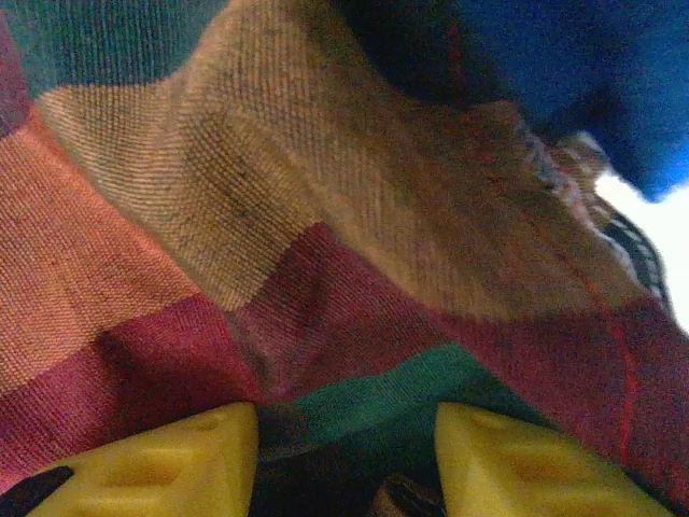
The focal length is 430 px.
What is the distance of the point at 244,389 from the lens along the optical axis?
0.281 ft

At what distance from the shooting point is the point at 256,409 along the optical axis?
0.089 meters

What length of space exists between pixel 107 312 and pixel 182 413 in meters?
0.027

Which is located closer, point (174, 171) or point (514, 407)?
point (174, 171)

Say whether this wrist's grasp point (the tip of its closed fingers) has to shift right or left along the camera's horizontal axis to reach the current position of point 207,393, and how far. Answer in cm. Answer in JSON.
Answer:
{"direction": "left", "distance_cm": 2.9}

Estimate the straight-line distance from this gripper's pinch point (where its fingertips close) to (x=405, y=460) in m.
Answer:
0.015

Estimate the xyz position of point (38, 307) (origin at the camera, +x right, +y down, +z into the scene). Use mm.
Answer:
(-54, 8, 74)

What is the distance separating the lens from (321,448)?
9.2 centimetres

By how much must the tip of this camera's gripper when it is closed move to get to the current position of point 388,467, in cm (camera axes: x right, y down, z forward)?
(0.9, 1.0, 0.1)

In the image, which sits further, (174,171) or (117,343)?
(117,343)

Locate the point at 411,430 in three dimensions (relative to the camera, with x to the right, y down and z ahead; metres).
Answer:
(0.014, 0.035, 0.090)

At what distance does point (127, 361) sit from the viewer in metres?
0.082

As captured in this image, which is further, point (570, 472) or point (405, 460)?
point (405, 460)

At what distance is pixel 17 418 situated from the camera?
77mm

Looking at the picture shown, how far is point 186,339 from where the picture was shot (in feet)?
0.264

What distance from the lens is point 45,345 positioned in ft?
0.248

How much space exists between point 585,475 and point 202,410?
0.233 ft

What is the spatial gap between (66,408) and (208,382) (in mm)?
26

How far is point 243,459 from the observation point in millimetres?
81

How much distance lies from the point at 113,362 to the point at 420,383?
0.059 m

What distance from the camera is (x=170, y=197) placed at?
0.195 feet

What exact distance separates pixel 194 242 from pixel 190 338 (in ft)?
0.082

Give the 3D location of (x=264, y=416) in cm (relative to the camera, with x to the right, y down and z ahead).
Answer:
(-1.7, 3.2, 8.9)
